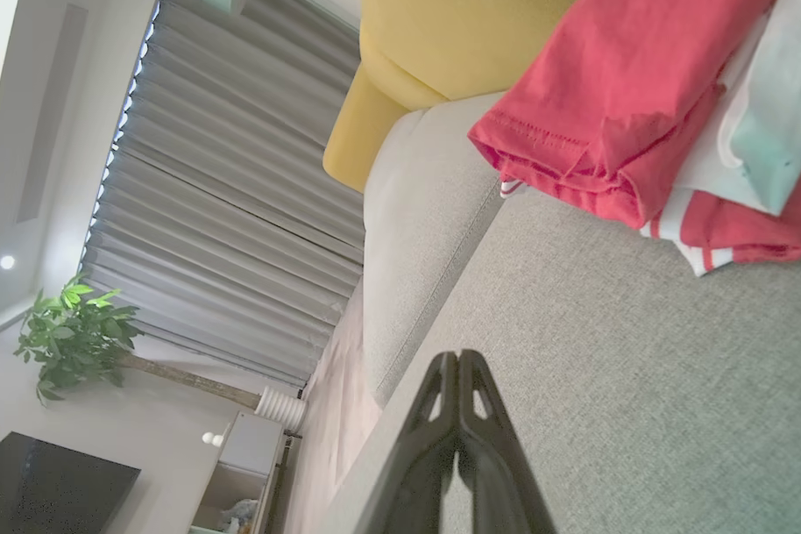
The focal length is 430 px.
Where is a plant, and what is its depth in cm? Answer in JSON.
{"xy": [72, 335], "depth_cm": 268.3}
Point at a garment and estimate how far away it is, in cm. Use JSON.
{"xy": [663, 121], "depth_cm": 13.6}
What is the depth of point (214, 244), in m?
3.494
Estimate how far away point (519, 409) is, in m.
0.224
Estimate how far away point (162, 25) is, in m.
2.865
